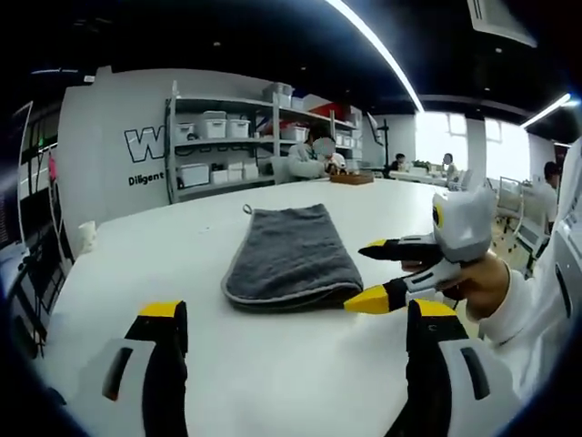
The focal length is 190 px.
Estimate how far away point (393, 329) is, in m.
0.181
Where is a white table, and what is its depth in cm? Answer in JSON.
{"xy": [182, 264], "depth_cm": 34.0}
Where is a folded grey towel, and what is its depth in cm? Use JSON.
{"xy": [291, 259], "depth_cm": 31.2}
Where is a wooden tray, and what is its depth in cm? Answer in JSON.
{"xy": [352, 177], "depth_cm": 142.3}
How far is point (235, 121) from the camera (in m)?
2.122
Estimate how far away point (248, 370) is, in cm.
14.4
